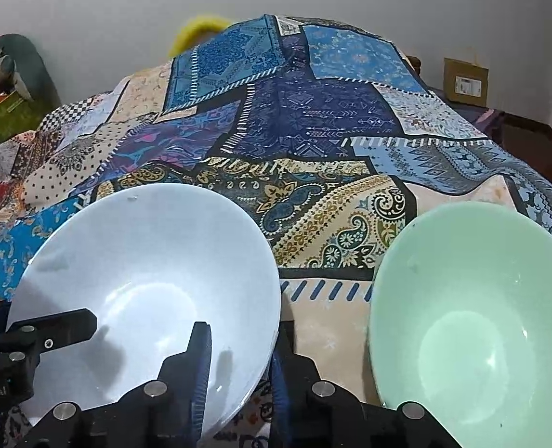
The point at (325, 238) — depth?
Around 0.169 m

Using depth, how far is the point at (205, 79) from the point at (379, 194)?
Around 0.486 m

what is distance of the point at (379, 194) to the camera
Around 0.173 m

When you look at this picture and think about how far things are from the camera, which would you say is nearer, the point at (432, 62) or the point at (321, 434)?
The point at (321, 434)

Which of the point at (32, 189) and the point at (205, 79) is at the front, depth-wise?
The point at (32, 189)

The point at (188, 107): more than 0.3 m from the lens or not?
Yes

